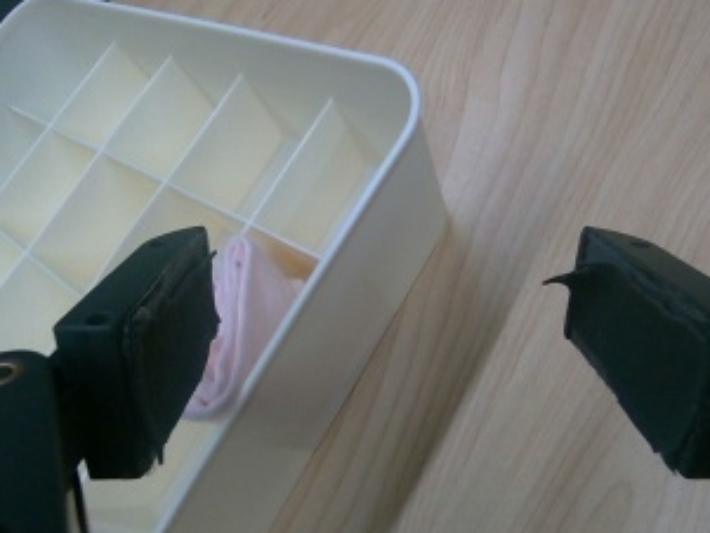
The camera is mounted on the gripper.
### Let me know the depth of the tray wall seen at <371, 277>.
It's roughly 0.180 meters from the lens.

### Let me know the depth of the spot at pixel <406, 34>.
It's roughly 0.283 meters from the lens.

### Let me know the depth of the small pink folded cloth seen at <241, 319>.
It's roughly 0.155 meters from the lens.

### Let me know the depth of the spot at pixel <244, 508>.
It's roughly 0.174 meters from the lens.

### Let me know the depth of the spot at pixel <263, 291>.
It's roughly 0.165 meters from the lens.

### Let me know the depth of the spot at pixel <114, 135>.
It's roughly 0.265 meters from the lens.

